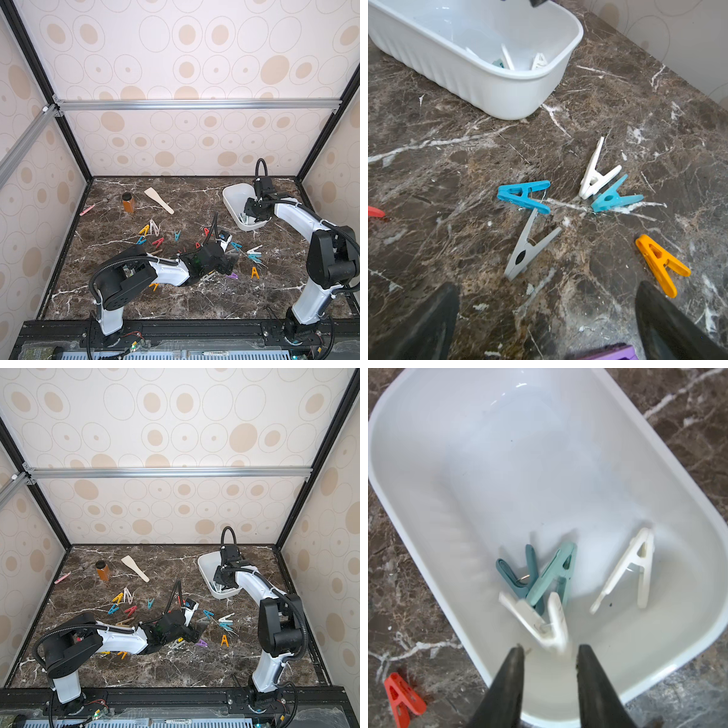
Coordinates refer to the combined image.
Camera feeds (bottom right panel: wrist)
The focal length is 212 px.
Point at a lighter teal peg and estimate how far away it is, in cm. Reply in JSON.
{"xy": [554, 575], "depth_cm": 18.6}
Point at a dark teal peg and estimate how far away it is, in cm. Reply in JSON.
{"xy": [513, 575], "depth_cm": 18.9}
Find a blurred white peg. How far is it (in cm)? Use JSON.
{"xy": [541, 623], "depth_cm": 17.4}
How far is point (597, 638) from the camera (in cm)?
18.0
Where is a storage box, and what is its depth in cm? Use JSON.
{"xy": [385, 488], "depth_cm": 15.1}
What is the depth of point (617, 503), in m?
0.18
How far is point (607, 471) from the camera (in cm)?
18.2
